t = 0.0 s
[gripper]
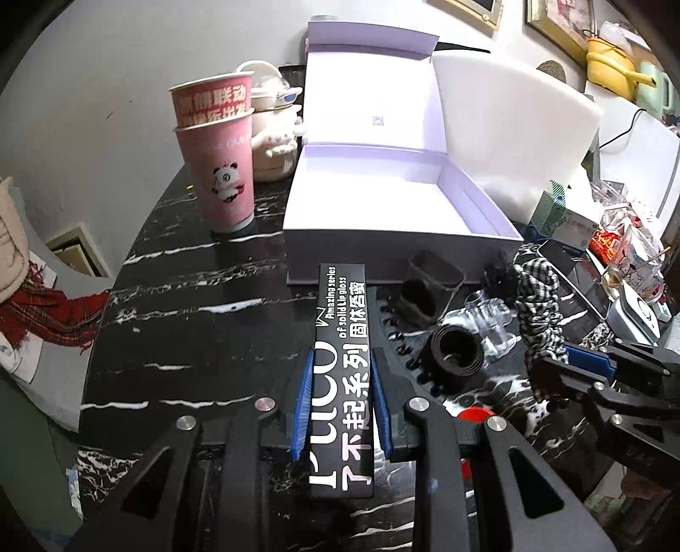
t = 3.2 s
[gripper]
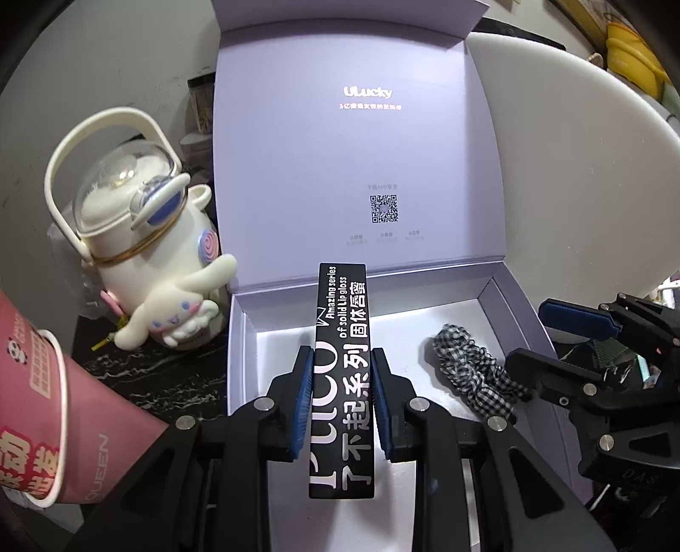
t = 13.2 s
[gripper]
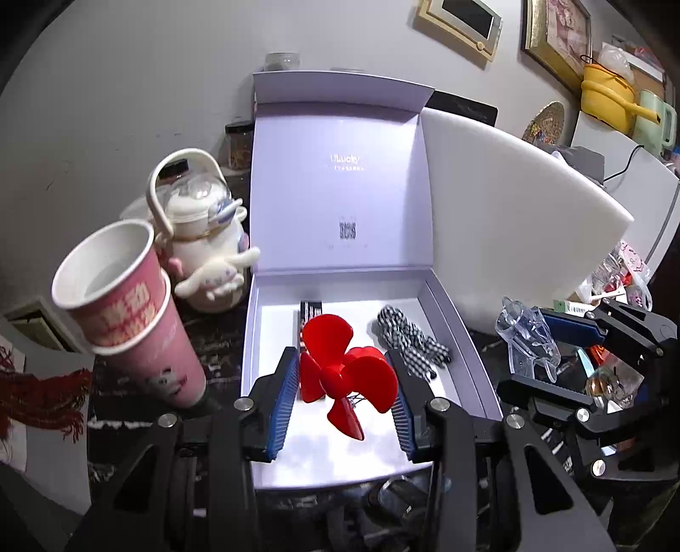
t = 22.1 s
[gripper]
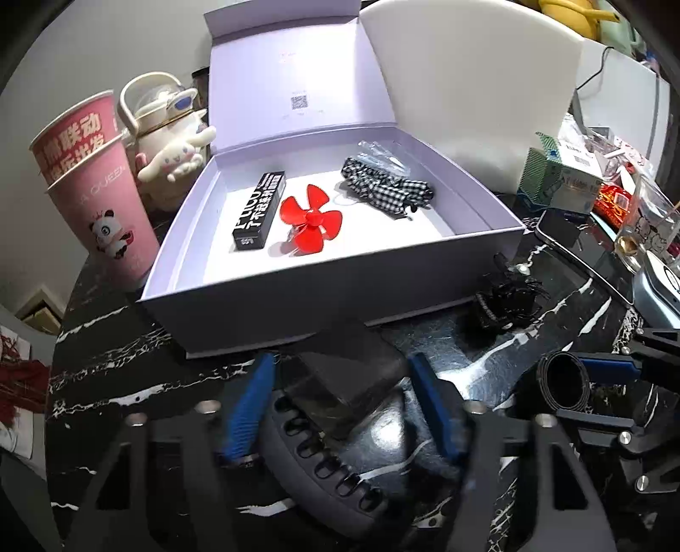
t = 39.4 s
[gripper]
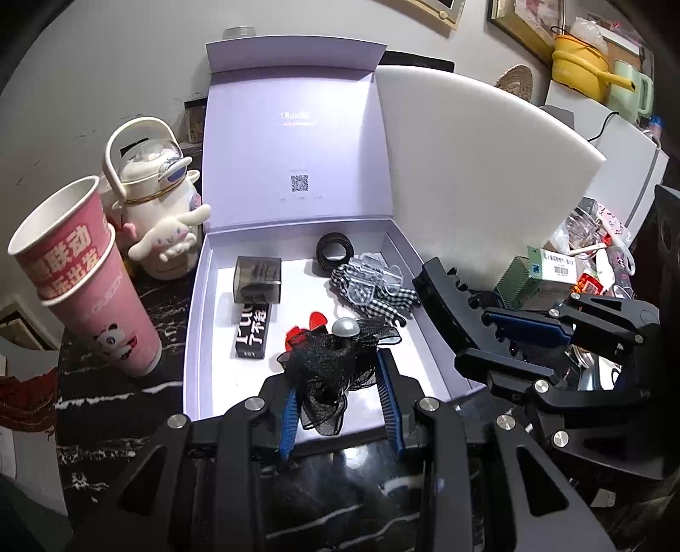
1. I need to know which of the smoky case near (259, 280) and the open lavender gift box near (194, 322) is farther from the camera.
The smoky case
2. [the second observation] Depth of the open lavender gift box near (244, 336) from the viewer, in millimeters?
174 mm
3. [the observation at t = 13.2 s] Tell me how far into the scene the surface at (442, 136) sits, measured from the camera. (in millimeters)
277 mm
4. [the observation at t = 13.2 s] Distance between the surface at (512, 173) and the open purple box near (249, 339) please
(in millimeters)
323 mm
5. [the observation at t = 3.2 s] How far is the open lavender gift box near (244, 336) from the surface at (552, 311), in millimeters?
208 mm
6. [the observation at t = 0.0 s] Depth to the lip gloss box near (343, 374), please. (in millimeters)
107 mm
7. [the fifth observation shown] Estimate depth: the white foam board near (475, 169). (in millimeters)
237 mm
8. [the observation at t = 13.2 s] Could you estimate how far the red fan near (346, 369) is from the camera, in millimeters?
97 mm
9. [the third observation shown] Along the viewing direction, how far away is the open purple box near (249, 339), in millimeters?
236 mm
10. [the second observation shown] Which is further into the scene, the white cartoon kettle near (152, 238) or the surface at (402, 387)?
The white cartoon kettle near (152, 238)
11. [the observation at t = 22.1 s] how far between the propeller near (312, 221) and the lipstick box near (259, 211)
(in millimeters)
56 mm
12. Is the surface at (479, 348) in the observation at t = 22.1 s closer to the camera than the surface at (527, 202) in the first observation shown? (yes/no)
Yes
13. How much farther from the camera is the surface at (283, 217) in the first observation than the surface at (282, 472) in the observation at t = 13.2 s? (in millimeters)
118 mm
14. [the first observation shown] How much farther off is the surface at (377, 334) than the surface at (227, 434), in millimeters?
113 mm
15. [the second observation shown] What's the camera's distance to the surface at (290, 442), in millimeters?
68 mm
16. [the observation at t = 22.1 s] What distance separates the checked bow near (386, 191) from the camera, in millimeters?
224 mm
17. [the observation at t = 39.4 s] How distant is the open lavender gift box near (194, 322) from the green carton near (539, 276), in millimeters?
369 mm
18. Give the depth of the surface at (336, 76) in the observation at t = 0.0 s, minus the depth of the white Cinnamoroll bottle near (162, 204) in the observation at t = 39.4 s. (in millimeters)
113 mm
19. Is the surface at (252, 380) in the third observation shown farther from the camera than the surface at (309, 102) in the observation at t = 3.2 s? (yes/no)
Yes
